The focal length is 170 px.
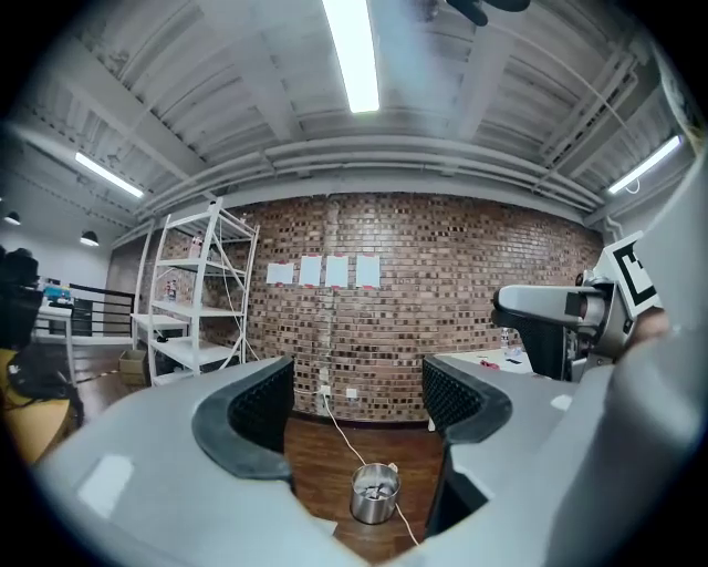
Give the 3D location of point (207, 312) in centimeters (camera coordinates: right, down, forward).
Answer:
(-121.5, 28.2, 106.3)

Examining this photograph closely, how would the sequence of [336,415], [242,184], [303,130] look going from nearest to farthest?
[336,415], [303,130], [242,184]

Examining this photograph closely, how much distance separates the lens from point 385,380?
4.348 ft

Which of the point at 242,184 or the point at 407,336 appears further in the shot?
the point at 242,184

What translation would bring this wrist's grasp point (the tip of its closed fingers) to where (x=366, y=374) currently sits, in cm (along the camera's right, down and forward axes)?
(6.1, 79.9, 123.9)

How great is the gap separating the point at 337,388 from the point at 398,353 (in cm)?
63.0

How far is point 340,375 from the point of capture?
53.74 inches

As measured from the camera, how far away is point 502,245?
4.762 ft

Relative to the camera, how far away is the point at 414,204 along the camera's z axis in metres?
1.61

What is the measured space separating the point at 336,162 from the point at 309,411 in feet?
8.10

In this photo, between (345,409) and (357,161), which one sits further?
(357,161)

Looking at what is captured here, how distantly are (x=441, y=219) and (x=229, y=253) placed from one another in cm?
241.4

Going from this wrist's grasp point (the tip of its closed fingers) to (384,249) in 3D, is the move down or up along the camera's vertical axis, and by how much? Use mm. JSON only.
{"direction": "up", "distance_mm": 317}

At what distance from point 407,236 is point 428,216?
0.33 meters

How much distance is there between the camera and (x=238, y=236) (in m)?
1.64

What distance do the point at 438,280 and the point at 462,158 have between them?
120.4 centimetres

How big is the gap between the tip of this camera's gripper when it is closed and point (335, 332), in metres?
1.42

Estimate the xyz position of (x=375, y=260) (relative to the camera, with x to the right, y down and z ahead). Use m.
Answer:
(0.154, -0.157, 1.533)

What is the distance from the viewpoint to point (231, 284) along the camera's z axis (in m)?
1.63

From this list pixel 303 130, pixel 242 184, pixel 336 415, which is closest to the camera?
pixel 336 415

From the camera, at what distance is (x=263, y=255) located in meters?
1.65

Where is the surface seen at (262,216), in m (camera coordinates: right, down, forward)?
(-1.132, -0.723, 1.755)

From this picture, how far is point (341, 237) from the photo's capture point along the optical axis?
1.61 meters

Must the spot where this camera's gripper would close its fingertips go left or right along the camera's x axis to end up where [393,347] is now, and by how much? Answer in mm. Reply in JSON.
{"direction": "right", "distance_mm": 290}

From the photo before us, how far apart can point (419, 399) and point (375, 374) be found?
473 millimetres

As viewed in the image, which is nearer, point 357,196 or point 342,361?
point 342,361

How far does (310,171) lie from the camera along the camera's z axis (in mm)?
1755
